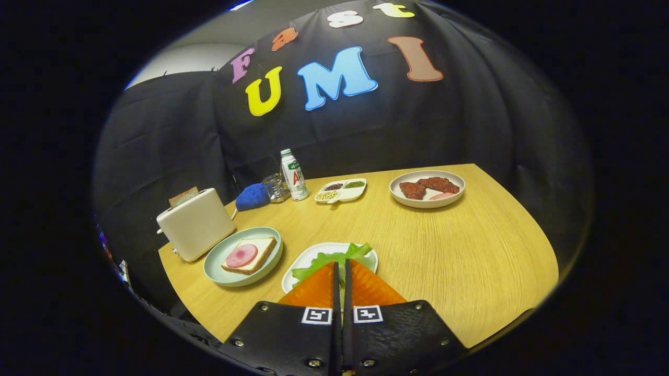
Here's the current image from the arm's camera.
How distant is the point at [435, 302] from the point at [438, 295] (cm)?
1.3
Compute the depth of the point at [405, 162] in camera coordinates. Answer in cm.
64.3
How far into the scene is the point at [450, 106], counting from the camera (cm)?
48.2
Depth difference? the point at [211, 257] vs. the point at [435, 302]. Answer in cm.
15.2
